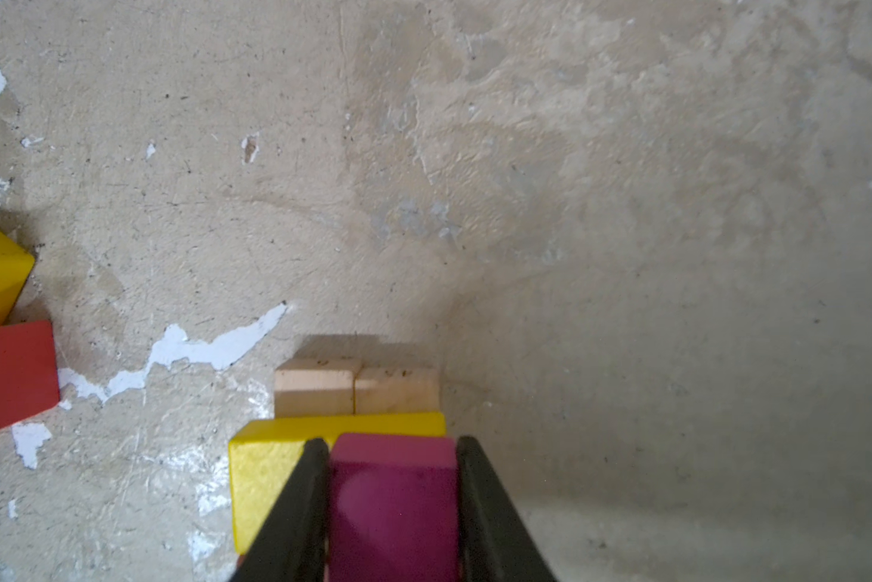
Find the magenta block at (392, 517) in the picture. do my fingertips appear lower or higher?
higher

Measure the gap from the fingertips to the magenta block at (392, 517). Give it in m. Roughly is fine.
0.01 m

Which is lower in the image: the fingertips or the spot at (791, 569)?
the spot at (791, 569)

